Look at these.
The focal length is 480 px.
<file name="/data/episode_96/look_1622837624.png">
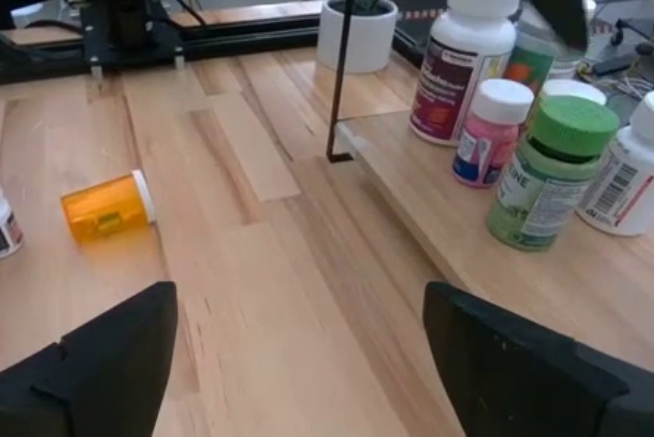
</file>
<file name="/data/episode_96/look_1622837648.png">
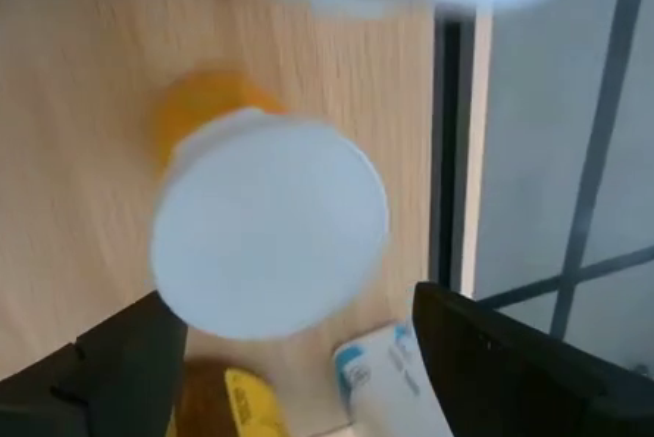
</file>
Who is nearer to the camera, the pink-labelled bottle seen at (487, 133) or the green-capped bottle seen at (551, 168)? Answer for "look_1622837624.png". The green-capped bottle
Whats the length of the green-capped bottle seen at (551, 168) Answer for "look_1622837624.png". About 0.103 metres
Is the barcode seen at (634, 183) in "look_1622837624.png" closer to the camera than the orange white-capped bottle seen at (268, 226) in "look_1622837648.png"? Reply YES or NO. NO
